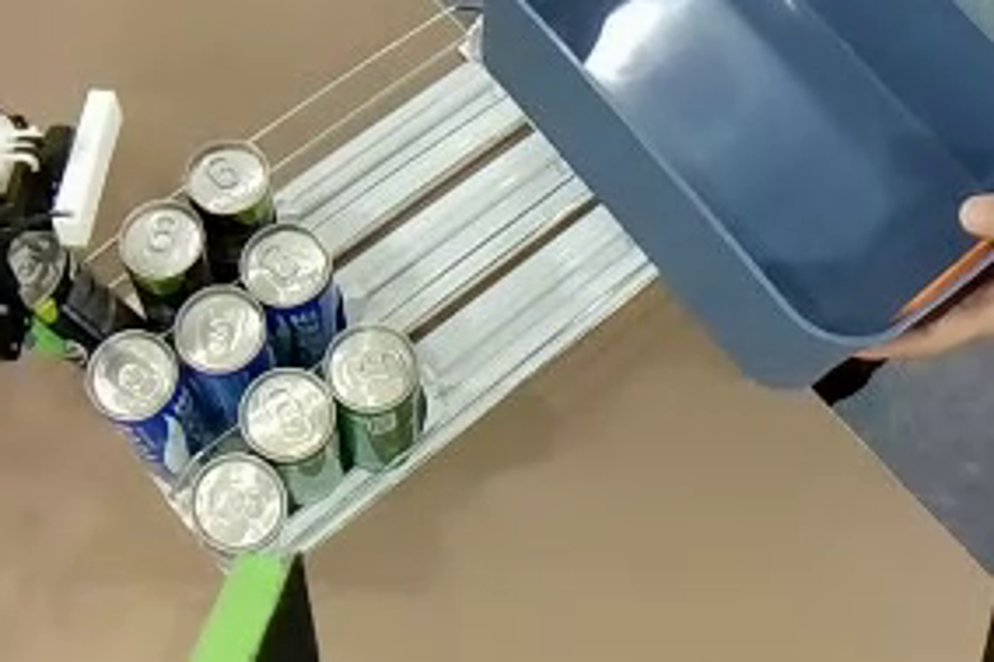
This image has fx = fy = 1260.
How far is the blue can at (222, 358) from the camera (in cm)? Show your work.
Real size ≈ 4.9 cm
Edges: (185, 373), (267, 340)
Size in pixels = sqrt((267 - 185)^2 + (373 - 340)^2) = 88 px
Distance = focal length * real size / size in pixels = 1260 * 4.9 / 88 = 70.2 cm
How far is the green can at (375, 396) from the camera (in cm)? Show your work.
Real size ≈ 4.8 cm
Edges: (337, 407), (421, 385)
Size in pixels = sqrt((421 - 337)^2 + (407 - 385)^2) = 87 px
Distance = focal length * real size / size in pixels = 1260 * 4.8 / 87 = 69.5 cm
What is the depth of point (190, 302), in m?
0.672
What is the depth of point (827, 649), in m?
0.778
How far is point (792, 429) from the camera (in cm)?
83.9
